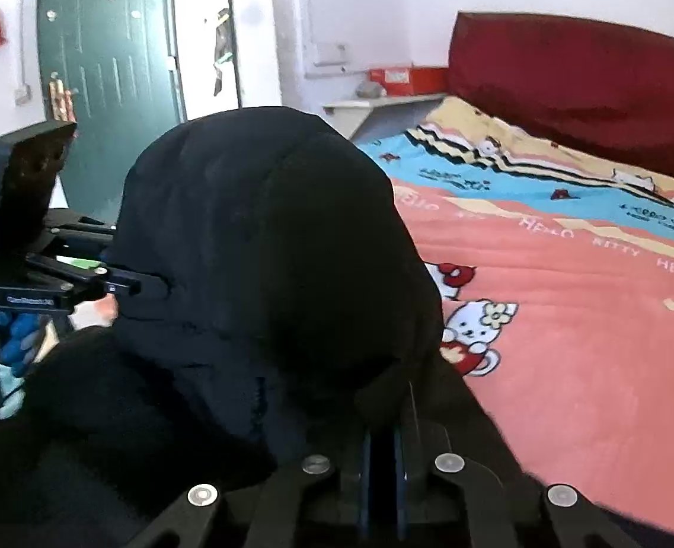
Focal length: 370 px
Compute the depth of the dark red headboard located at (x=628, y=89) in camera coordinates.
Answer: 30.9in.
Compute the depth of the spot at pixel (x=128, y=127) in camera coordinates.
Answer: 63.6in.
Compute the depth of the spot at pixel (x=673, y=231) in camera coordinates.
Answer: 21.0in.
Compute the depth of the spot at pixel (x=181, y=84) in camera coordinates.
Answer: 70.2in.
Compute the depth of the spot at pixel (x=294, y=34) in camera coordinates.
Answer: 43.2in.
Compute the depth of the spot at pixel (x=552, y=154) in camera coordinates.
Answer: 38.1in.
